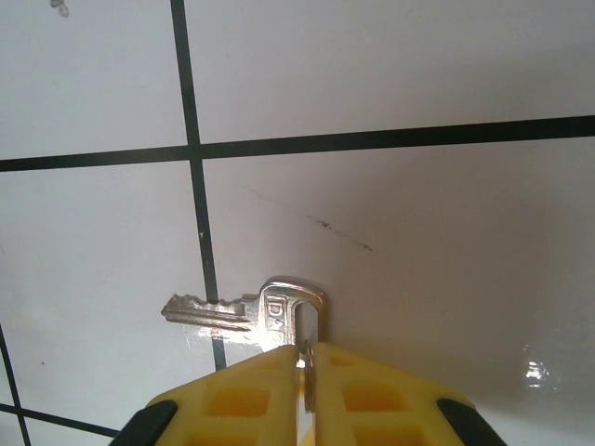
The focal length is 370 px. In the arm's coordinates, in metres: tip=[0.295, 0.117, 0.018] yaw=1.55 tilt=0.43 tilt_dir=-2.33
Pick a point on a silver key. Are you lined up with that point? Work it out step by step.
Silver key: at (232, 311)
Going straight down, the gripper lands at: (315, 346)
Gap right in the image: about -0.025 m
Gap up in the image: about 0.007 m
Image right, in the arm's axes = (cos(yaw), sin(yaw)) = (cos(1.55), sin(1.55)) = (0.021, 1.000)
Image up, in the arm's axes = (-sin(yaw), cos(yaw)) = (-1.000, 0.021)
Move = gap right * image right + gap up * image up = -0.025 * (0.021, 1.000) + 0.007 * (-1.000, 0.021) = (-0.008, -0.025) m
Goal = tip + move = (0.295, 0.117) + (-0.008, -0.025) = (0.287, 0.092) m
Distance to move = sqrt((-0.008)^2 + (-0.025)^2) = 0.026 m
Lined up (within 0.02 m)? 0.026 >= 0.02, so no
